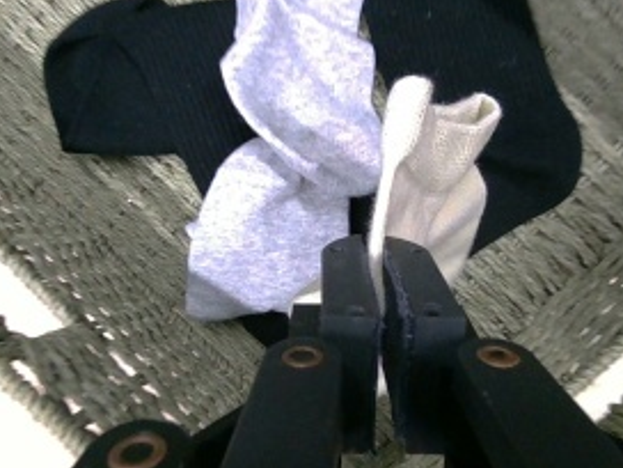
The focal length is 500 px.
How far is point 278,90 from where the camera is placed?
21.2 centimetres

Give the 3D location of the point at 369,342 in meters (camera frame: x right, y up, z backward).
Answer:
(0.010, -0.018, -0.081)

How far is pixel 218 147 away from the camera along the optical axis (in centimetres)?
23.8

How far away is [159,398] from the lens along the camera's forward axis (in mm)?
196

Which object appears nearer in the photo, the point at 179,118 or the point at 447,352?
the point at 447,352

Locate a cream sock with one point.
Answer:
(431, 180)

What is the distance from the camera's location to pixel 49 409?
15.0cm

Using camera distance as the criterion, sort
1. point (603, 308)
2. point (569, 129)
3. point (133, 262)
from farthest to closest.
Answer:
point (133, 262) → point (569, 129) → point (603, 308)

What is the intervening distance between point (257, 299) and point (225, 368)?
52 millimetres

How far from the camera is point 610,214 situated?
0.755 feet

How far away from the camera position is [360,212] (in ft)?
0.772

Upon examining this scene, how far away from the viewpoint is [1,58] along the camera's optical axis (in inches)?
10.30

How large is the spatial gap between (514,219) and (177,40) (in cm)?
17.7

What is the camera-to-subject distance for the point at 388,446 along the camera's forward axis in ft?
0.789

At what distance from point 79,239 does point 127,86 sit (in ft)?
0.258

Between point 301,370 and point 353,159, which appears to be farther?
point 353,159

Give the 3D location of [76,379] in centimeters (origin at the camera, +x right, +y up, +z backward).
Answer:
(-7.8, -4.9, -16.7)

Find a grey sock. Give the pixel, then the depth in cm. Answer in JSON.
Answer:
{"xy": [289, 145], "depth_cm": 21.2}

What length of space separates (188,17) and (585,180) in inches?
7.86

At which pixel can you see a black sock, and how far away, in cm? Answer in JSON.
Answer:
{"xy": [482, 51], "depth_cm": 22.4}
